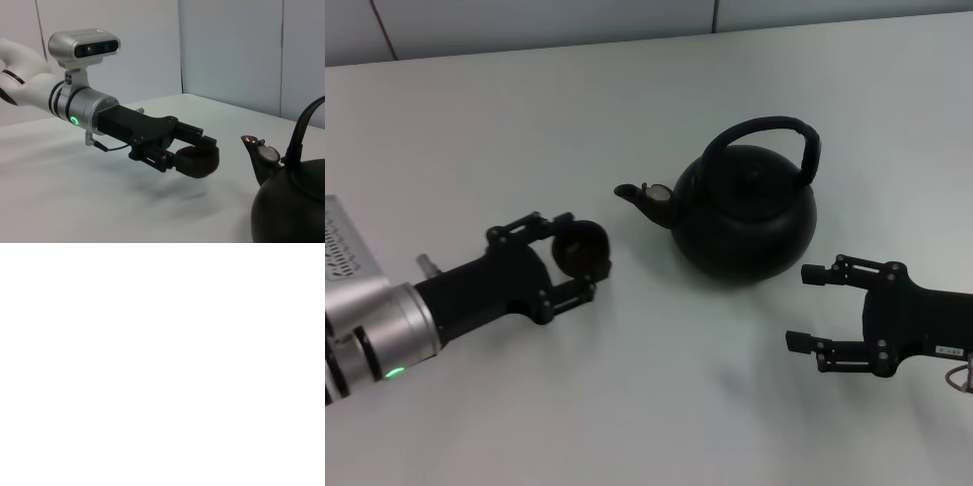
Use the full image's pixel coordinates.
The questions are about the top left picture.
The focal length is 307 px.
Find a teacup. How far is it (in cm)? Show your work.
Pixel: (198, 159)
Endpoints: (173, 161), (219, 161)
Size in pixels = 219 - 173 = 46 px
Actual size: about 5.4 cm
Distance from the camera = focal length * actual size / size in pixels = 307 * 5.4 / 46 = 36.0 cm
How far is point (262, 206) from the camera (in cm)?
23.8
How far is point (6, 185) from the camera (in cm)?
45.7
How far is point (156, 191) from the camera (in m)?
0.411
